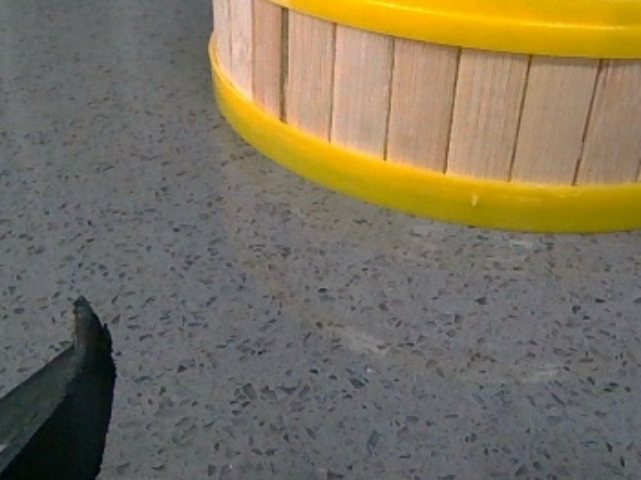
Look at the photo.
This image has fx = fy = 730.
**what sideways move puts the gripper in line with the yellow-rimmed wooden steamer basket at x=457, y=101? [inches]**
About 0.8 in to the right, I think.

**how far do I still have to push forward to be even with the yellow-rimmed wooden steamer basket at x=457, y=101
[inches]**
Roughly 4.2 in.

